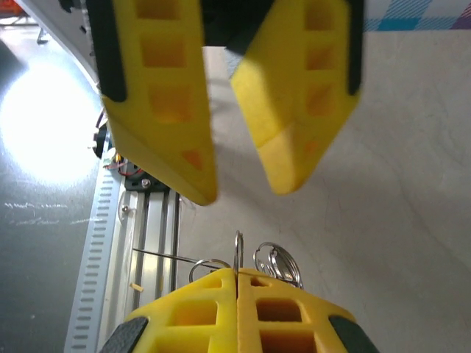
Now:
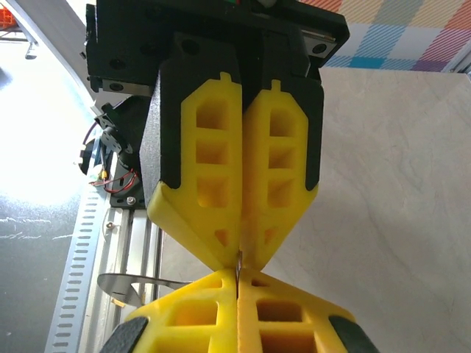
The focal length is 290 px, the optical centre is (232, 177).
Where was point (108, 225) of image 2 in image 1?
[124, 209]
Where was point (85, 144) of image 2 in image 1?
[98, 128]
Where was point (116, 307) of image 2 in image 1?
[135, 291]
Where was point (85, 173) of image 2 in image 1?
[100, 157]
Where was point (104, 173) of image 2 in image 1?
[118, 156]
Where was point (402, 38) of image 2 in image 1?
out of view
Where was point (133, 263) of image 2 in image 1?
[150, 247]
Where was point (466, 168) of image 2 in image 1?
out of view
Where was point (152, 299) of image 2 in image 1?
[170, 283]
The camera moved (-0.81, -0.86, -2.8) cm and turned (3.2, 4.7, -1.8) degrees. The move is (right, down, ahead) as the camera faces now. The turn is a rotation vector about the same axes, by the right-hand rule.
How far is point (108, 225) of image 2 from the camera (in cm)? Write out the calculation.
Same point in image 1: (124, 209)
Lens distortion: small
Corrected for the turn = (124, 209) rotated by (-3.2, -4.7, 1.8) degrees = (94, 223)
Disparity in x = 94 − 108 = -14 px
Pixels from centre = 94 − 232 = -138 px
Depth = (focal length × move right − pixels from centre × move ahead) / disparity = (290 × (-0.81) − (-138) × (-2.8)) / (-14) = (-234.9 − 386.4) / (-14) = -621.3 / (-14) = 44.4 cm
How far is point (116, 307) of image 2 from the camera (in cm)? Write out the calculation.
Same point in image 1: (135, 291)
Lens distortion: small
Corrected for the turn = (135, 291) rotated by (-3.2, -4.7, 1.8) degrees = (101, 311)
Disparity in x = 101 − 116 = -15 px
Pixels from centre = 101 − 232 = -131 px
Depth = (focal length × move right − pixels from centre × move ahead) / disparity = (290 × (-0.81) − (-131) × (-2.8)) / (-15) = (-234.9 − 366.8) / (-15) = -601.7 / (-15) = 40.1 cm
